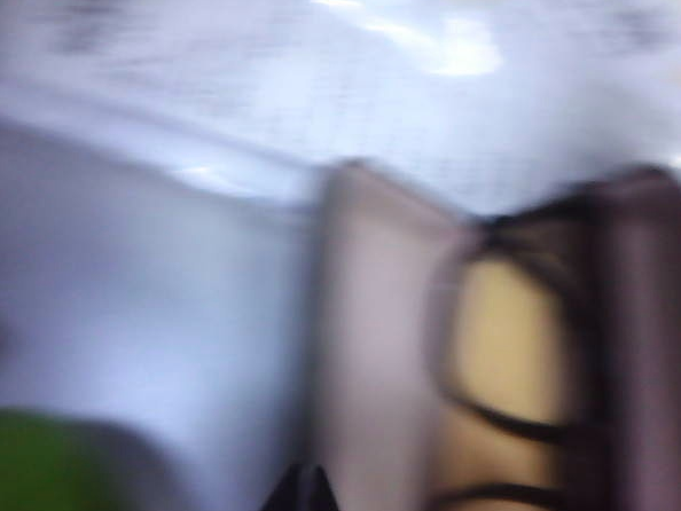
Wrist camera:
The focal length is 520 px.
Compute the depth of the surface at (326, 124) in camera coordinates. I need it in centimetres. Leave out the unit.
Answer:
18.6
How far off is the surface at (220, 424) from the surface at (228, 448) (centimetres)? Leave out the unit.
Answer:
0.8
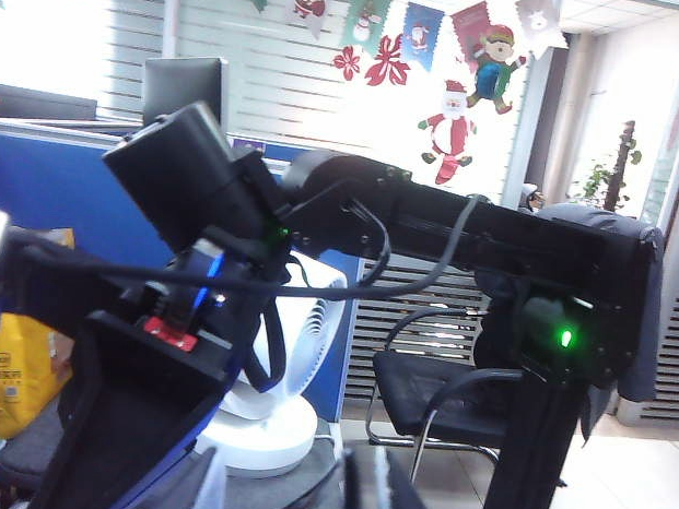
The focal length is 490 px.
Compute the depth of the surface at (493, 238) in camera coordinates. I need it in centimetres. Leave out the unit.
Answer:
32.4
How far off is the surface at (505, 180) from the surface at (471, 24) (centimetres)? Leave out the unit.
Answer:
61.9
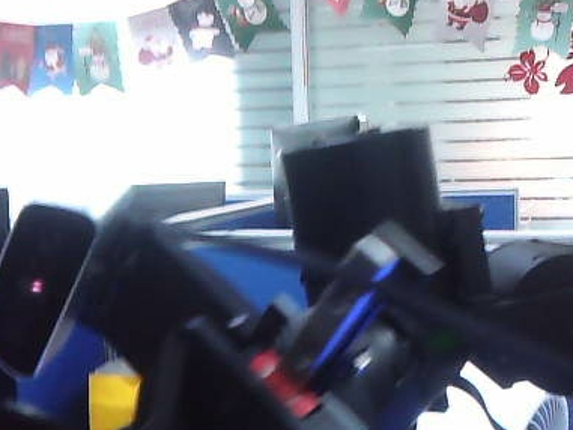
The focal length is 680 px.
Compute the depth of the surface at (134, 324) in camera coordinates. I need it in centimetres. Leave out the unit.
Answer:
22.5
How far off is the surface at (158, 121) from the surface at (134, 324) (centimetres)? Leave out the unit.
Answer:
203.5
